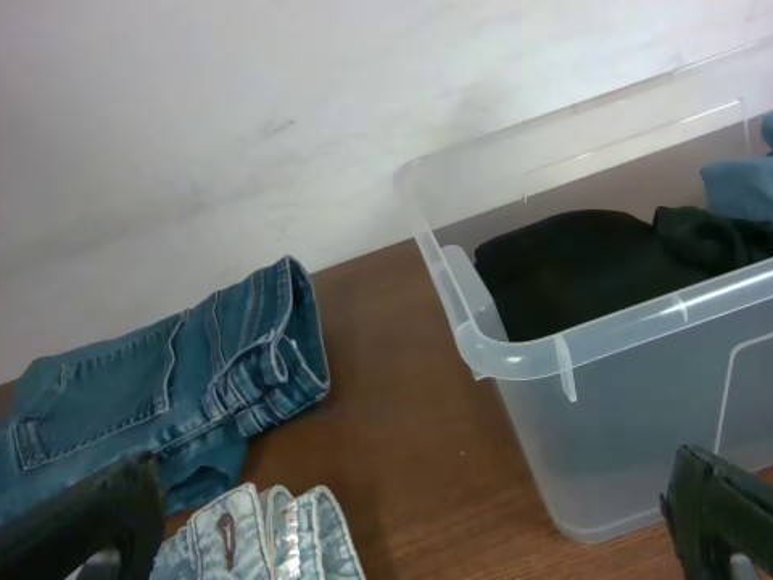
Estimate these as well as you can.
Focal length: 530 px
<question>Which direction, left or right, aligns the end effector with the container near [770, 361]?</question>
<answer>Right.</answer>
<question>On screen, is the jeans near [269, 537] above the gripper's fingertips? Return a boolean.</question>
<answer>False.</answer>
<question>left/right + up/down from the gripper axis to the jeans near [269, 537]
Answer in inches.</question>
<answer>Left 2.9 inches; down 6.0 inches.</answer>
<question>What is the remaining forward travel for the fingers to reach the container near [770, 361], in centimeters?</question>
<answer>10.4 centimeters.</answer>
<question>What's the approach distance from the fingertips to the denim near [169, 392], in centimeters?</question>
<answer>26.0 centimeters.</answer>
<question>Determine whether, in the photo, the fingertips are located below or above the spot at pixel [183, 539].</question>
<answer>Above.</answer>
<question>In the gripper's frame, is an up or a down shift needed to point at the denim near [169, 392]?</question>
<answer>Down.</answer>
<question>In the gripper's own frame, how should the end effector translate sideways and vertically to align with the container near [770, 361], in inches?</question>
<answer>Right 5.5 inches; down 1.8 inches.</answer>
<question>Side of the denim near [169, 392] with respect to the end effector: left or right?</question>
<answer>Left.</answer>
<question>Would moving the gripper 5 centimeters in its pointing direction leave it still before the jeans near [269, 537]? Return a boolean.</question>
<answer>True</answer>
